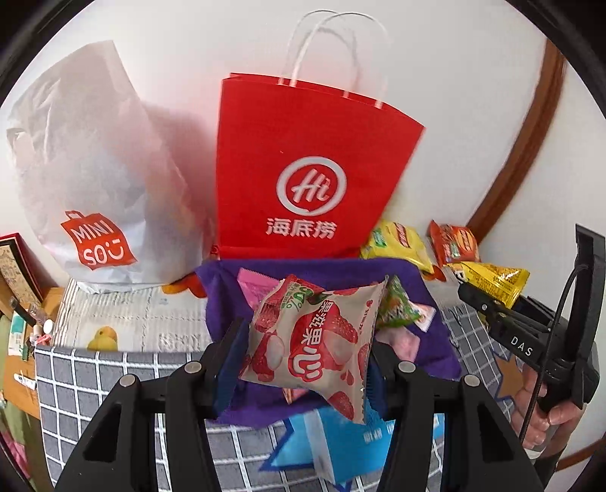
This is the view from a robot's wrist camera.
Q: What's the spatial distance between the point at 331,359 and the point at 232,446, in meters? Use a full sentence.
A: Measured point to point, the point at 331,359 and the point at 232,446 are 0.205 m apart.
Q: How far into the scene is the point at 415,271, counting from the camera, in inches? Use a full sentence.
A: The estimated depth of the point at 415,271 from the camera is 15.3 in.
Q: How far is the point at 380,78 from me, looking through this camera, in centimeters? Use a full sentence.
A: The distance from the camera to the point at 380,78 is 25.6 cm.
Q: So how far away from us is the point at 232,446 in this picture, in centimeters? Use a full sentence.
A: Along the camera's viewing axis, the point at 232,446 is 18.8 cm out.
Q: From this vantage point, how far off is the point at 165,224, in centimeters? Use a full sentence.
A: In camera coordinates, the point at 165,224 has a depth of 23.2 cm.
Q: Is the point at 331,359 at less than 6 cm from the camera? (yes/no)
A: No
